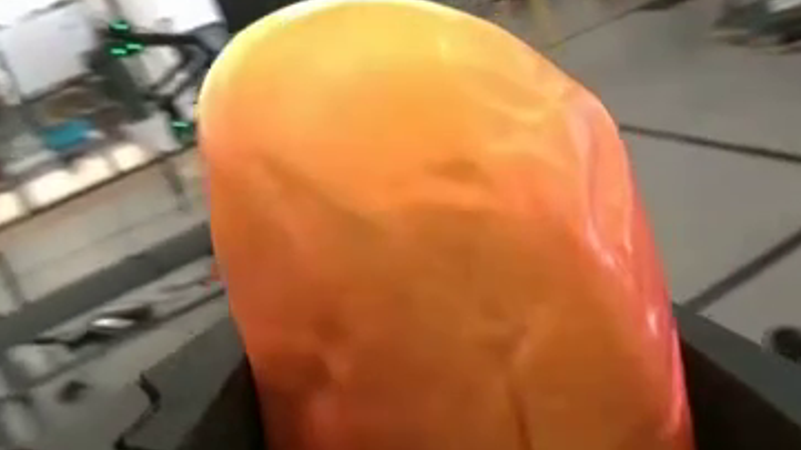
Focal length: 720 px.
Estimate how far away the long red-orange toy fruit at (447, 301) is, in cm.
8.2
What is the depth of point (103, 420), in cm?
6.7
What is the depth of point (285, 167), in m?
0.078
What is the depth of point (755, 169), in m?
2.923
